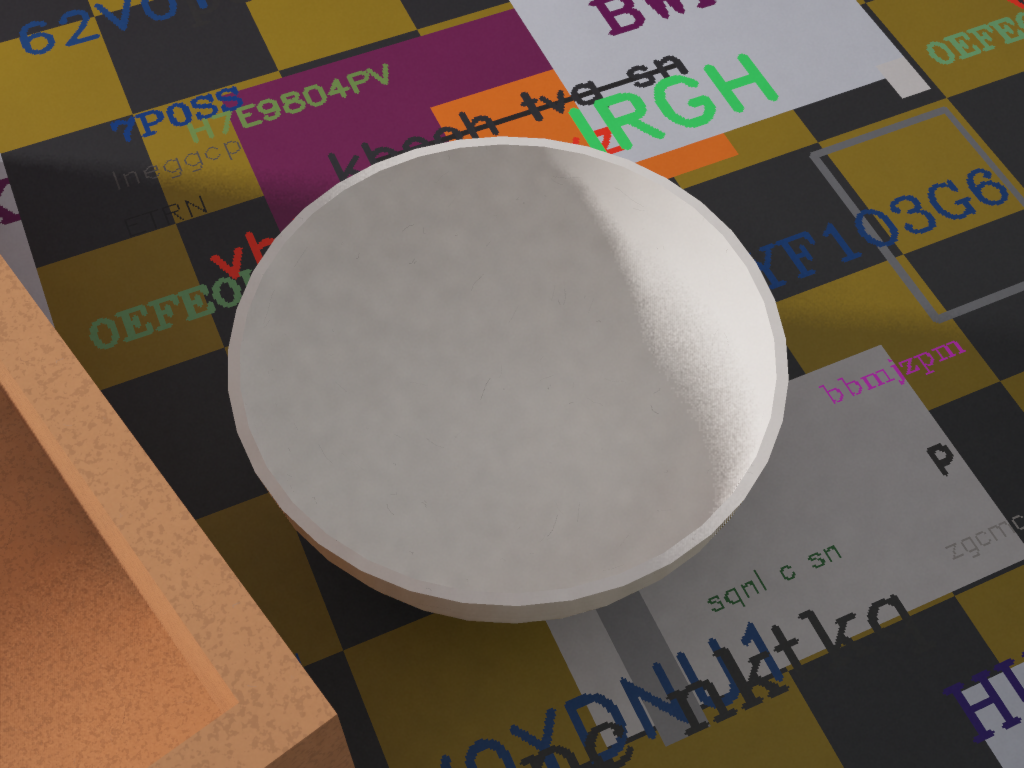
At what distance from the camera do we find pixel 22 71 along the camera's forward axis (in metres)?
0.454

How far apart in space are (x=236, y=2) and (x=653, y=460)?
0.800ft

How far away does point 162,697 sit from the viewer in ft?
1.087

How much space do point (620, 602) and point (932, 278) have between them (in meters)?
0.153

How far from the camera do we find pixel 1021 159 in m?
0.438

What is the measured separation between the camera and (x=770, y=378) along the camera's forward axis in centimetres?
32.3

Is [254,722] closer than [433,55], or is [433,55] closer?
[254,722]

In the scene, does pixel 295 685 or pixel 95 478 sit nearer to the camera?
pixel 295 685

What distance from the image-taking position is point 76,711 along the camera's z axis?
329 millimetres

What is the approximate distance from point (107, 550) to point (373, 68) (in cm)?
20.0

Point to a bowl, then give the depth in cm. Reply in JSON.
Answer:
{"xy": [507, 377], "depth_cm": 38.4}

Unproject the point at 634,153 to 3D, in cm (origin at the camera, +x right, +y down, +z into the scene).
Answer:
(4.2, -7.9, 43.7)

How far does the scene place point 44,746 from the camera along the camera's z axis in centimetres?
32.4

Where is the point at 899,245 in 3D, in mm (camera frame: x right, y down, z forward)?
(127, -45, 417)

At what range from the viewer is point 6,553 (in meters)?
0.352

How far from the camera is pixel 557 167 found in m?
0.363

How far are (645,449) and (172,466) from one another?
137 millimetres
